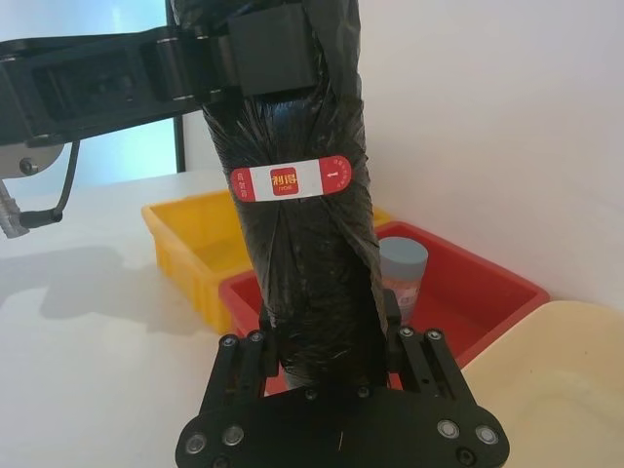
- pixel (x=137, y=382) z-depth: 31 cm
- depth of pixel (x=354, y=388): 12 cm
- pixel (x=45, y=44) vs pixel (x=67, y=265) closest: pixel (x=45, y=44)
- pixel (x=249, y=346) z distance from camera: 14 cm
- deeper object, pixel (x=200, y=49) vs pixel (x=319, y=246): pixel (x=319, y=246)
